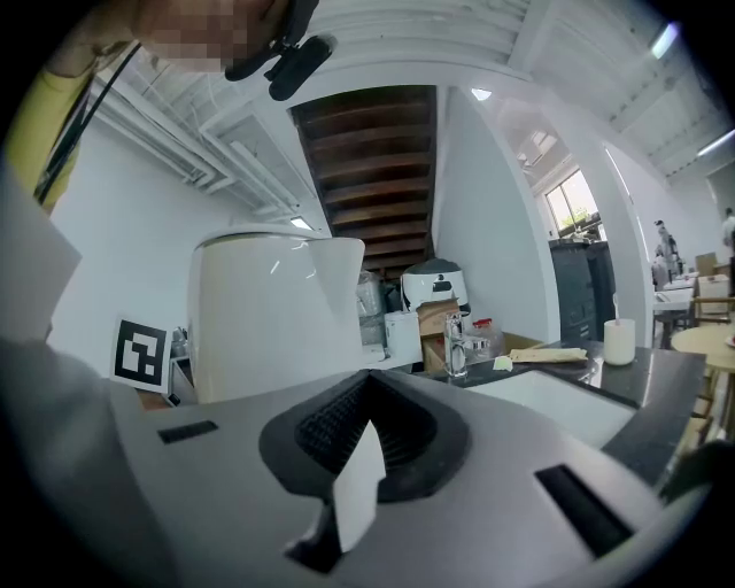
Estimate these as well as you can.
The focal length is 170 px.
depth at point (402, 353) ... 111 centimeters
foreground pick, point (288, 175) vs point (472, 283) ... point (472, 283)
nearer of point (399, 298) and point (453, 177) ... point (453, 177)
sensor-to-point (508, 363) distance ... 39 centimeters
estimated depth of point (490, 322) ... 109 centimeters
distance between point (288, 175) and point (472, 283) ... 258 centimeters
